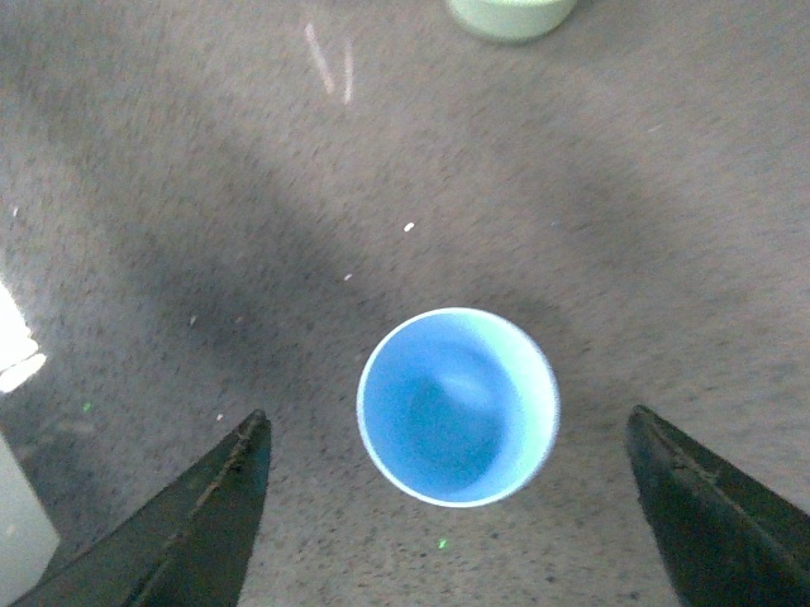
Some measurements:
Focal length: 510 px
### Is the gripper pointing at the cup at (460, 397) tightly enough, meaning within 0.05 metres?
no

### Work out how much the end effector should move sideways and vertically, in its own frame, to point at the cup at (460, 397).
0.022 metres right; 0.112 metres down

